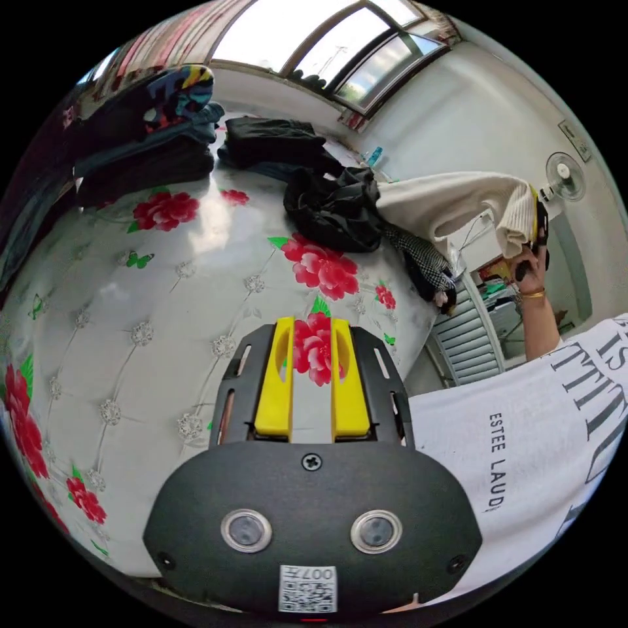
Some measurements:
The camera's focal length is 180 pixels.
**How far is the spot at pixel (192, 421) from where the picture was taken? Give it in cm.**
19.1 cm

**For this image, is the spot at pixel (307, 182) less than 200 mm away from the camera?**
no

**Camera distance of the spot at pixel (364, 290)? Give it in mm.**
462 mm

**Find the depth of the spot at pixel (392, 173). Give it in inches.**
51.6 in

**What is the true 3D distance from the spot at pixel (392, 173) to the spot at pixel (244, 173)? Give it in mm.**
1585 mm

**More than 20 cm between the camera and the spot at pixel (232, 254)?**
yes

